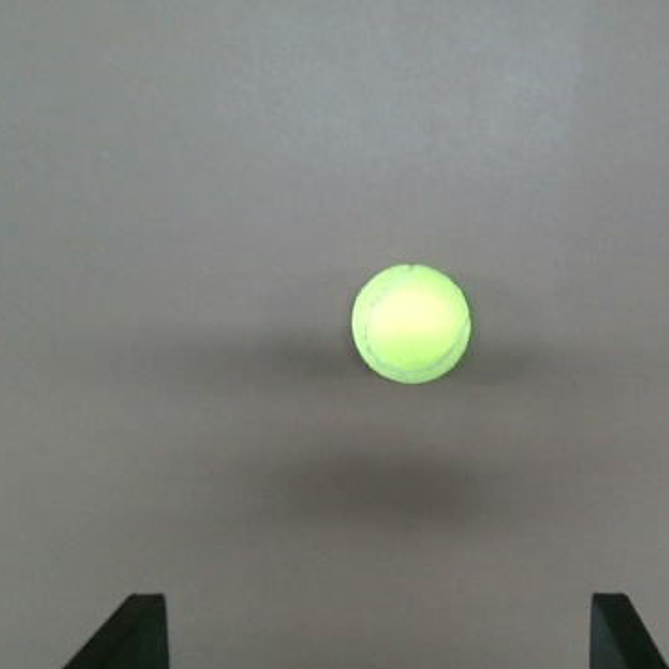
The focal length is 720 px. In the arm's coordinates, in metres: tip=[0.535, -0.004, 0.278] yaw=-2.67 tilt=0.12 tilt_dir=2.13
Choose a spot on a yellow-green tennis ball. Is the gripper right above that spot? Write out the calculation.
Yellow-green tennis ball: at (410, 317)
Where the gripper would land: (402, 364)
Offset right in the image ~ 0.005 m
Offset up in the image ~ 0.027 m
Image right, in the arm's axes = (cos(yaw), sin(yaw)) = (cos(-2.67), sin(-2.67)) = (-0.891, -0.454)
Image up, in the arm's axes = (-sin(yaw), cos(yaw)) = (0.454, -0.891)
Move = offset right * image right + offset up * image up = 0.005 * (-0.891, -0.454) + 0.027 * (0.454, -0.891) = (0.008, -0.026) m
New position = tip + move = (0.535, -0.004) + (0.008, -0.026) = (0.543, -0.030) m
Length of the move = sqrt(0.008**2 + (-0.026)**2) = 0.027 m
Lined up (within 0.02 m)? 0.027 >= 0.02, so no
